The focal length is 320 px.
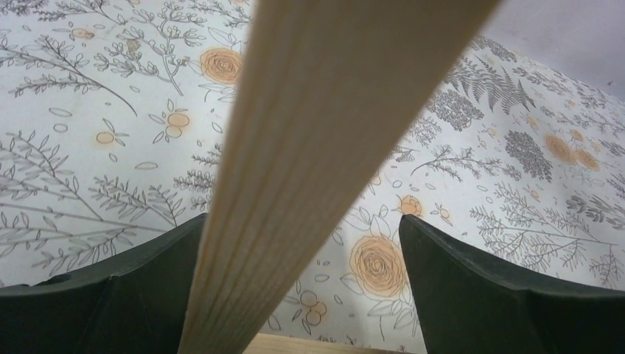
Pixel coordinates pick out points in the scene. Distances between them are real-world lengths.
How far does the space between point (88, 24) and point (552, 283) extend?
28.8cm

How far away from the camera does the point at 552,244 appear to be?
10.30 inches

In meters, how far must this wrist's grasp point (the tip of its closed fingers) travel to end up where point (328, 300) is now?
0.055

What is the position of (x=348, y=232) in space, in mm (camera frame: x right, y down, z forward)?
(22, 33, 201)

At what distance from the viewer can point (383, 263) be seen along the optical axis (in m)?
0.198

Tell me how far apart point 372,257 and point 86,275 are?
154 millimetres

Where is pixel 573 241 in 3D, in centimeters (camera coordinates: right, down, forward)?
(22.6, 5.3, 27.3)

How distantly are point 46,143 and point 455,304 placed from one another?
0.678ft

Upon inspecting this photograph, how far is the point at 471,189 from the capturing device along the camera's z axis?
262mm

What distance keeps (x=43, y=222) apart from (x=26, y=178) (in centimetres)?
2.7

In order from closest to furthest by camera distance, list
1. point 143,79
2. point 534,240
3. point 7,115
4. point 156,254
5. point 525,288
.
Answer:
point 525,288 → point 156,254 → point 7,115 → point 143,79 → point 534,240

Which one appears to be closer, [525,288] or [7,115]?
[525,288]

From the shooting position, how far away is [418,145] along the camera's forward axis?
0.268 meters

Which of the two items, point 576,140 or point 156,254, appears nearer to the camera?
point 156,254

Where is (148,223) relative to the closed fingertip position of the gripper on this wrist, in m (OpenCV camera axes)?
(-0.084, 0.004, 0.014)

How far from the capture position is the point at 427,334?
115 mm

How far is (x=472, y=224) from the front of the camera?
0.242 m

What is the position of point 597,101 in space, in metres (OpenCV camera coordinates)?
(0.410, -0.114, 0.453)

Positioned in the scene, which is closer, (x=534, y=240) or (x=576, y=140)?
(x=534, y=240)

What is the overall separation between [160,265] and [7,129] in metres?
0.145

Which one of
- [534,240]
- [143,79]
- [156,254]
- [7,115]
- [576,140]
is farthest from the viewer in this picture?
[576,140]

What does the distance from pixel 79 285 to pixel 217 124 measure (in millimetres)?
155

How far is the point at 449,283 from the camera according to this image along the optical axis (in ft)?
0.315

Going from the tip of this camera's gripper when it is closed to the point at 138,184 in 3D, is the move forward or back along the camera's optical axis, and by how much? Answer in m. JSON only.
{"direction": "forward", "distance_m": 0.023}

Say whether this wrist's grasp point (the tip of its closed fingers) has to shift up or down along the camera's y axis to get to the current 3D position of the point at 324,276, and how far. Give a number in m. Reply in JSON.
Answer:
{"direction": "down", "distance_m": 0.036}

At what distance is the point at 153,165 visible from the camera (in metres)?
0.181

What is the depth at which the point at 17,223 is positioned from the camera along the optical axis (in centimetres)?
14.4
